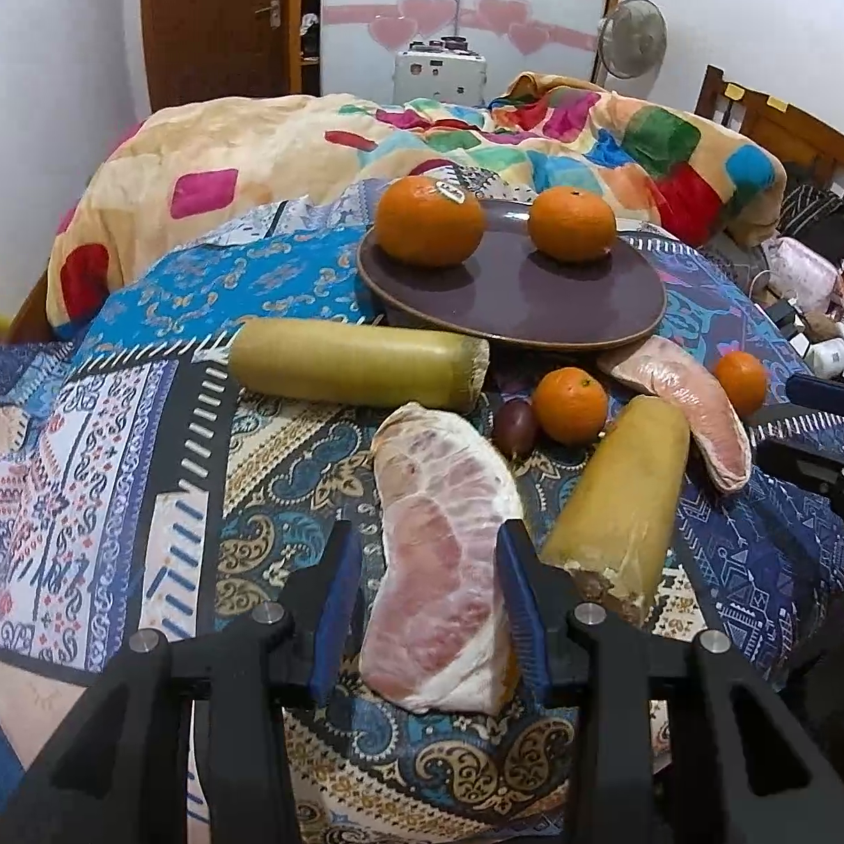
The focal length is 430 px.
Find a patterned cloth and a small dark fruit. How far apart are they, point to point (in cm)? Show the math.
Patterned cloth: at (103, 456), depth ≈ 16.4 cm
Small dark fruit: at (515, 425), depth ≈ 17.4 cm
Offset in the image plane ≈ 19.5 cm
Depth offset = 17.4 - 16.4 = 1.0 cm
Straight-line distance = sqrt(offset in the image plane^2 + depth offset^2) = sqrt(19.5^2 + 1.0^2) = 19.5 cm
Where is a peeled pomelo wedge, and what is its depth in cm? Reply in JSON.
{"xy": [441, 553], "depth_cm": 12.2}
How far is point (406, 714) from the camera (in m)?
0.109
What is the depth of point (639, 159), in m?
0.617
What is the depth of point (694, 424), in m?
0.168
